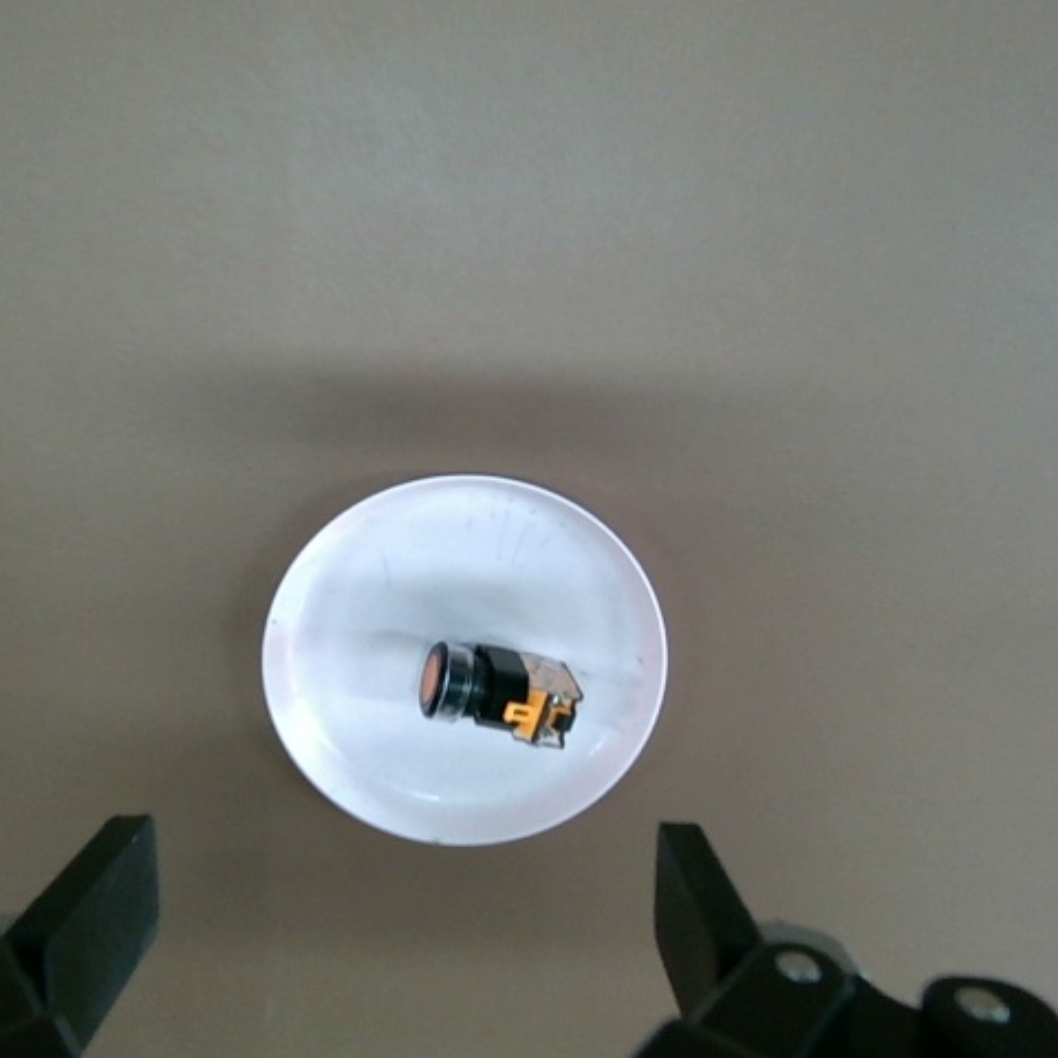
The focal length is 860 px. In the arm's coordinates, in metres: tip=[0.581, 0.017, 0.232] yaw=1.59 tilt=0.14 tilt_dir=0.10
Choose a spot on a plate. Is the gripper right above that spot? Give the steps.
Plate: pixel (461, 556)
Where the gripper would land: (435, 536)
Offset right in the picture ≈ 0.013 m
Offset up in the picture ≈ -0.009 m
Picture right, in the arm's axes = (cos(yaw), sin(yaw)) = (cos(1.59), sin(1.59)) = (-0.019, 1.000)
Picture up, in the arm's axes = (-sin(yaw), cos(yaw)) = (-1.000, -0.019)
Move = offset right * picture right + offset up * picture up = 0.013 * (-0.019, 1.000) + (-0.009) * (-1.000, -0.019) = (0.009, 0.013) m
Target = tip + move = (0.581, 0.017) + (0.009, 0.013) = (0.590, 0.030) m
Distance to move = sqrt(0.009^2 + 0.013^2) = 0.016 m
Lined up (within 0.02 m)? 0.016 < 0.02, so yes
